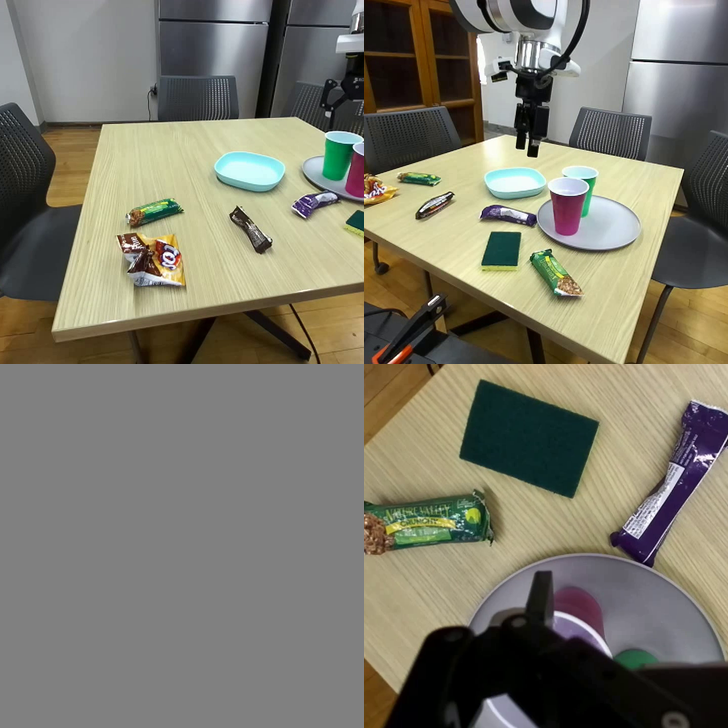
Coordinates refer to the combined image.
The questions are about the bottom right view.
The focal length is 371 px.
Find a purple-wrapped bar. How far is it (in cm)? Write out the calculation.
Location: (686, 476)
Endpoints: (632, 557), (719, 409)
Size in the image = sqrt((719 - 632)^2 + (557 - 409)^2) = 172 px
Real size ≈ 14.1 cm
Depth = focal length * real size / size in the image = 371 * 14.1 / 172 = 30.4 cm
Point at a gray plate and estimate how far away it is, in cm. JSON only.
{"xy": [646, 601], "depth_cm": 34.7}
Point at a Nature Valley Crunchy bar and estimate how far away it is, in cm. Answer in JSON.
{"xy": [424, 525], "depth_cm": 33.5}
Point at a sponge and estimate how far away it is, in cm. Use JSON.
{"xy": [530, 439], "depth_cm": 31.9}
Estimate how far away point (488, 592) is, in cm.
36.9
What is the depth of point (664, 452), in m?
0.329
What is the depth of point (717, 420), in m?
0.296
